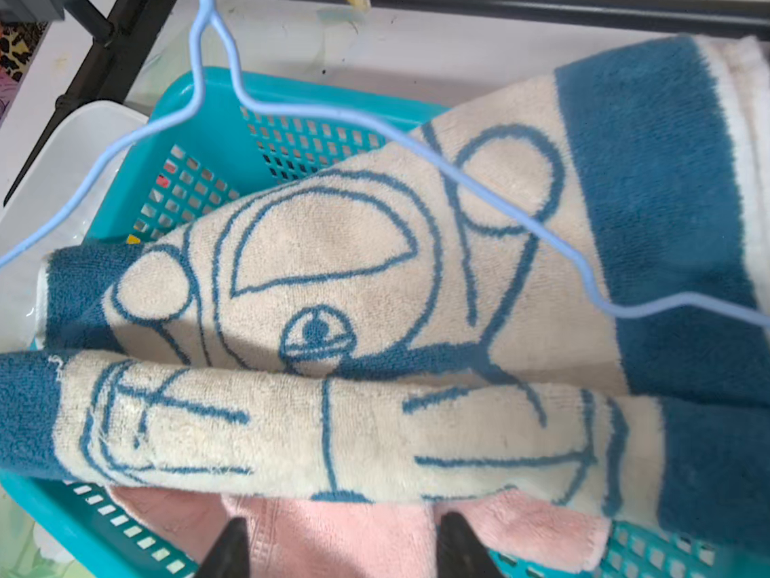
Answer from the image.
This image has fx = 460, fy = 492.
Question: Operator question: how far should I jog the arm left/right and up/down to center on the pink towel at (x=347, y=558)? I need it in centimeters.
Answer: Right 0 cm, down 14 cm

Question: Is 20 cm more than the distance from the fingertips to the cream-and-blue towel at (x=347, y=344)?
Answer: Yes

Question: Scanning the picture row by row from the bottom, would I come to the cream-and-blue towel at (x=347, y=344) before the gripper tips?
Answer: No

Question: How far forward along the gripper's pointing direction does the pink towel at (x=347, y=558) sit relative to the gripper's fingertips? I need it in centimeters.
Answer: 9 cm

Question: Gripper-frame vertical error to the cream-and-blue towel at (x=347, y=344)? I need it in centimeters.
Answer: Down 3 cm

